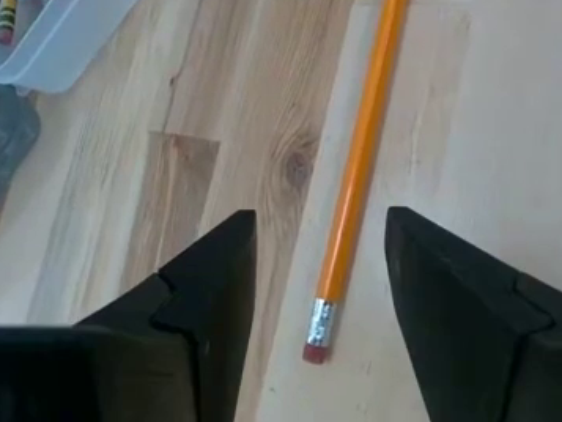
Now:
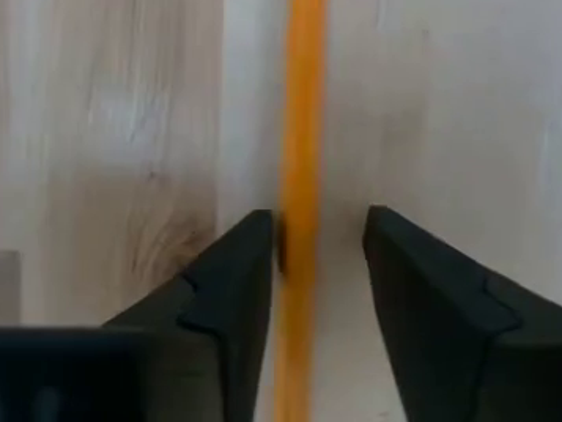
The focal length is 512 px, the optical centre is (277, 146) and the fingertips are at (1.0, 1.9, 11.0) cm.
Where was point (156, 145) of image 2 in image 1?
[300, 86]
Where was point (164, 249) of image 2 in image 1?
[290, 147]
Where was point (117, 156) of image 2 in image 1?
[278, 93]
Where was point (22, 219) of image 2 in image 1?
[226, 125]
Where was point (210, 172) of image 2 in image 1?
[324, 106]
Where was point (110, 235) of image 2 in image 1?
[265, 137]
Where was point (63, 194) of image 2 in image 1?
[248, 113]
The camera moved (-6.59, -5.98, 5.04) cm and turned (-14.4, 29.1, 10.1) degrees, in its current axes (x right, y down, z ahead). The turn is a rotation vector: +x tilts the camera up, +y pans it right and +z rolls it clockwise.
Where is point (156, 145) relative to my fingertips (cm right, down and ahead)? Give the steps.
Match in image 1: (300, 86)
Lens distortion: small
Without the rotation = (300, 86) rotated by (14.4, -29.1, -10.1) degrees = (-15, -48)
Parallax in y = -48 - 145 = -193 px
Pixels from centre = -48 - 146 = -194 px
Depth = (focal length * move down - pixels from centre * move ahead) / parallax = (512 * (-5.98) - (-194) * 5.04) / (-193) = (-3061.76 - (-977.76)) / (-193) = -2084 / (-193) = 10.8 cm
Right of the camera = (x - centre x) * depth / focal length = (156 - 277) * 10.8 / 512 = -2.6 cm
Down from the camera = (y - centre y) * depth / focal length = (145 - 146) * 10.8 / 512 = 0.0 cm
From the fingertips = (right, down, depth) - fingertips = (-2.6, 0.0, 10.8) - (1.0, 1.9, 11.0) = (-3.6, -1.9, -0.2) cm
Between the fingers? no
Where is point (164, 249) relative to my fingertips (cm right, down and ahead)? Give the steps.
Match in image 1: (290, 147)
Lens distortion: small
Without the rotation = (290, 147) rotated by (14.4, -29.1, -10.1) degrees = (-9, 28)
Parallax in y = 28 - 249 = -221 px
Pixels from centre = 28 - 146 = -118 px
Depth = (focal length * move down - pixels from centre * move ahead) / parallax = (512 * (-5.98) - (-118) * 5.04) / (-221) = (-3061.76 - (-594.72)) / (-221) = -2467.04 / (-221) = 11.2 cm
Right of the camera = (x - centre x) * depth / focal length = (164 - 277) * 11.2 / 512 = -2.5 cm
Down from the camera = (y - centre y) * depth / focal length = (249 - 146) * 11.2 / 512 = 2.3 cm
From the fingertips = (right, down, depth) - fingertips = (-2.5, 2.3, 11.2) - (1.0, 1.9, 11.0) = (-3.5, 0.4, 0.2) cm
Between the fingers? maybe
